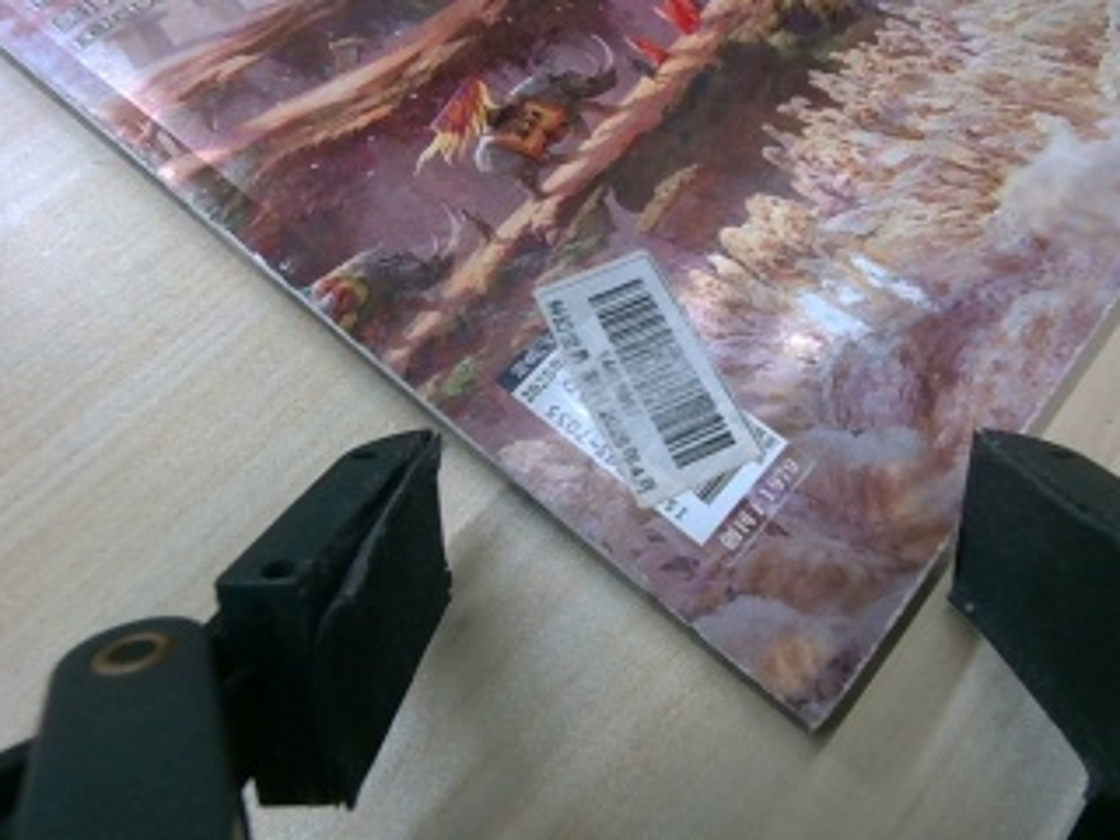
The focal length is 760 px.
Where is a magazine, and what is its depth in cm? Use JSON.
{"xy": [729, 243], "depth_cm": 12.5}
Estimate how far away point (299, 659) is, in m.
0.06
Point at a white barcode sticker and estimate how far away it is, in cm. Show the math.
Pixel: (652, 393)
Edges: (589, 405), (699, 345)
Size in pixels = sqrt((699 - 589)^2 + (405 - 345)^2) = 125 px
Real size: about 1.9 cm
Distance = focal length * real size / size in pixels = 760 * 1.9 / 125 = 11.6 cm
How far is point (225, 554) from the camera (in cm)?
11.0
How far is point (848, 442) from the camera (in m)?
0.11
